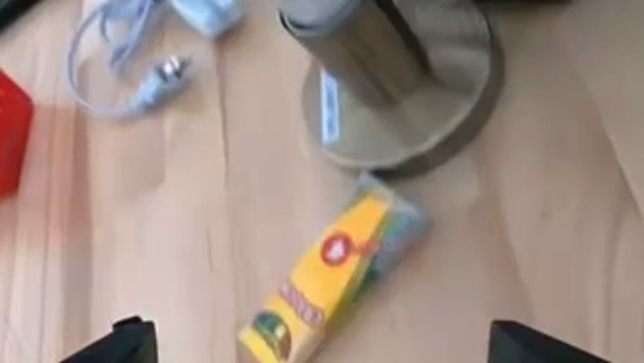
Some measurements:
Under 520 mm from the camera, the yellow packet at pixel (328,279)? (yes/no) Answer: yes
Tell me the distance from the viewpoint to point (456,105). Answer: 279 mm
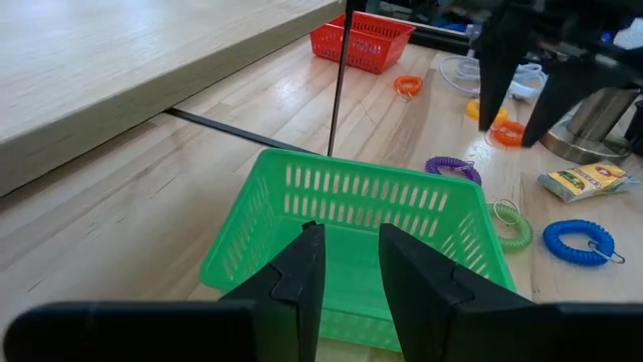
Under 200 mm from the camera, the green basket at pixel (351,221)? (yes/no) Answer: no
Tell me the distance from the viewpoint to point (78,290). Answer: 204 mm
